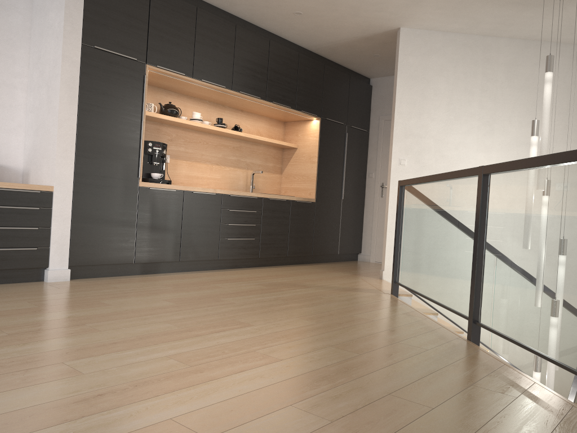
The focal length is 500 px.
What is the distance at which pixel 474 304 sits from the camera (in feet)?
9.31

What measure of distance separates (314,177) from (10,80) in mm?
3565

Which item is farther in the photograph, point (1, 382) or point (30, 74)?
point (30, 74)

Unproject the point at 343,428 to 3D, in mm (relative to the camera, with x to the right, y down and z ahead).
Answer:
(174, 671, 1582)

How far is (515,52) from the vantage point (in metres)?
5.44

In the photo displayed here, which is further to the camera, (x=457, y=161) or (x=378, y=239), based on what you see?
(x=378, y=239)

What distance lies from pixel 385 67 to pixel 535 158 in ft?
15.8

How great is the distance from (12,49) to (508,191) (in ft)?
13.1

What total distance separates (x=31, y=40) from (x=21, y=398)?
3.58 meters

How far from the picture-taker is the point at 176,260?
4823mm

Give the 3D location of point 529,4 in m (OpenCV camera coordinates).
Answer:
(2.21, -1.94, 4.58)

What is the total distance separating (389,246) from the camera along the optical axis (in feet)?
17.6

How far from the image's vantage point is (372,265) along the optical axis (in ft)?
22.3

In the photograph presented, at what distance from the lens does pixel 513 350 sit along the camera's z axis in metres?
4.50

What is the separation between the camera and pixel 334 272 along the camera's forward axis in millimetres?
5733

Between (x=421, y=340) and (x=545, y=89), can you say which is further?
(x=545, y=89)

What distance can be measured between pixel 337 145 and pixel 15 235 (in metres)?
4.23

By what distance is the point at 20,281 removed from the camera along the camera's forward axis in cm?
378

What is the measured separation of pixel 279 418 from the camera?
5.35 feet

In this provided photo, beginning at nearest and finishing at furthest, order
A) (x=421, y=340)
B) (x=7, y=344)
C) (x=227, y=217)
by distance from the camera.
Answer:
1. (x=7, y=344)
2. (x=421, y=340)
3. (x=227, y=217)

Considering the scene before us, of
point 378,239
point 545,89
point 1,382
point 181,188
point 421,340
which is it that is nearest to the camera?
point 1,382

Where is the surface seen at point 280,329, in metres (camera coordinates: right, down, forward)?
(-0.05, 0.64, 2.84)

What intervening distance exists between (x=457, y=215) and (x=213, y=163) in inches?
133
